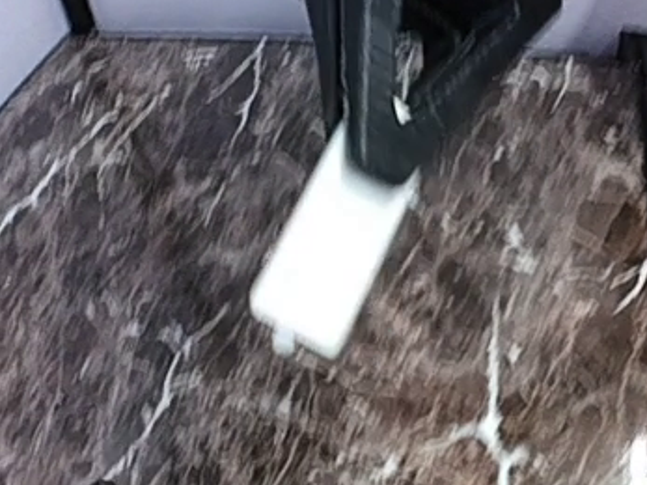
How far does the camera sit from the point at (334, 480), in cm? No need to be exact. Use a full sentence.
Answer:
In camera coordinates, the point at (334, 480) has a depth of 38 cm.
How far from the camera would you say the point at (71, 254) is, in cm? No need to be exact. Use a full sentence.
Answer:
From the look of it, the point at (71, 254) is 53 cm from the camera.
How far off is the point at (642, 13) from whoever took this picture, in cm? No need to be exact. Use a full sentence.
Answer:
The distance between the lens and the point at (642, 13) is 63 cm.
